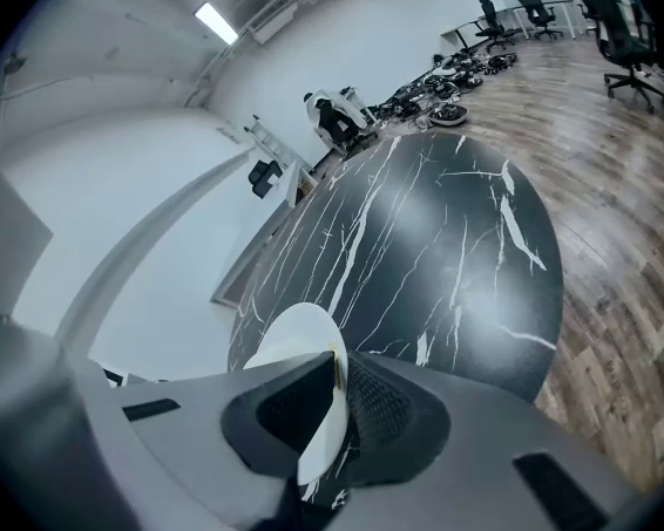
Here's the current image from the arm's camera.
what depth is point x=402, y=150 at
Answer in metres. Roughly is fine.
0.32 metres or so.
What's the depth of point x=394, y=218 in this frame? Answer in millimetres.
About 246 millimetres.
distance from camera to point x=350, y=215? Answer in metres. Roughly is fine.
Estimated at 0.34 metres.
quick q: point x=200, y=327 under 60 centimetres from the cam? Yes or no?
no
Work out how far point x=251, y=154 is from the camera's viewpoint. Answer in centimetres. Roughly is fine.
That's 332 centimetres.
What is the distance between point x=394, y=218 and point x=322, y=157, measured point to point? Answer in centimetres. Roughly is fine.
Roughly 451 centimetres in a straight line.
